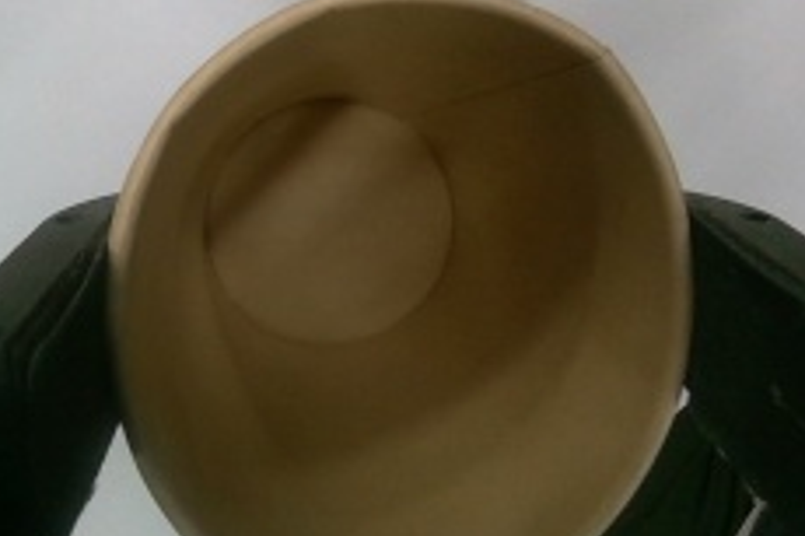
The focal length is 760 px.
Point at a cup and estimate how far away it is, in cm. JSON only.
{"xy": [400, 299], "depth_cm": 15.1}
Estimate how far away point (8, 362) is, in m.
0.062
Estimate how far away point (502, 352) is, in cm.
10.7
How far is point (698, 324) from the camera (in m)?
0.084
